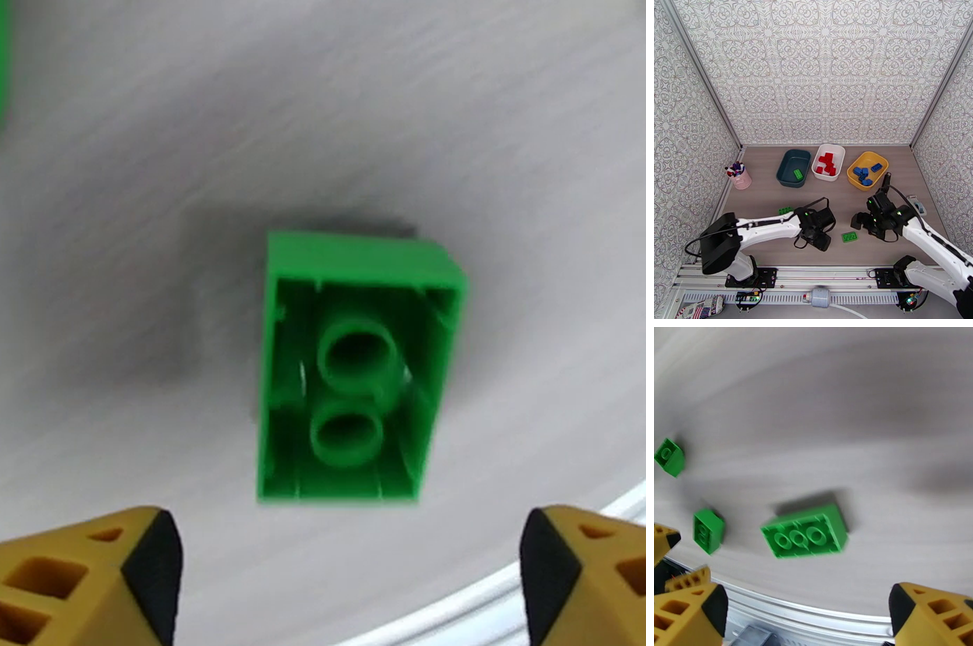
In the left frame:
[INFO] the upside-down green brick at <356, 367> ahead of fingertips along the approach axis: 0.7in
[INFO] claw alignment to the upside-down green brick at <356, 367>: 0.1in right; 1.1in up
